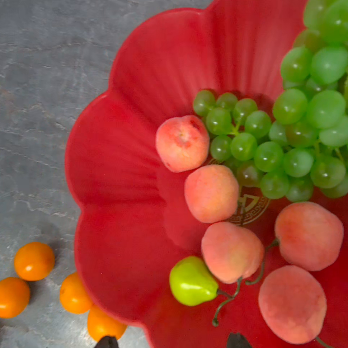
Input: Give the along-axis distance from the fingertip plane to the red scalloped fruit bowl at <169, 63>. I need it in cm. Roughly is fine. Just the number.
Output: 16
